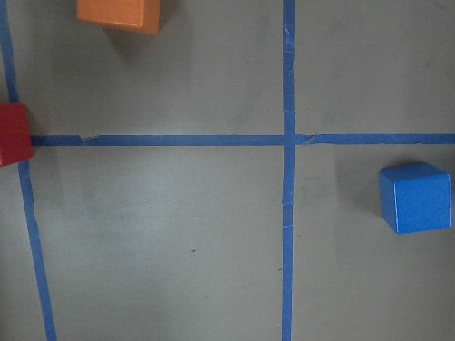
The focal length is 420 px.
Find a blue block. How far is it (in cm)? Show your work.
Location: (415, 197)
Edge pixels: (380, 200), (452, 195)
Apparent span = √((452 - 380)² + (200 - 195)²) = 72 px
Real span ≈ 6.7 cm
Distance from the camera = focal length · real span / apparent span = 420 · 6.7 / 72 = 39.1 cm
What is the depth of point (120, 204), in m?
0.404
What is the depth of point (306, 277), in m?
0.431
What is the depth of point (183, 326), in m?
0.442
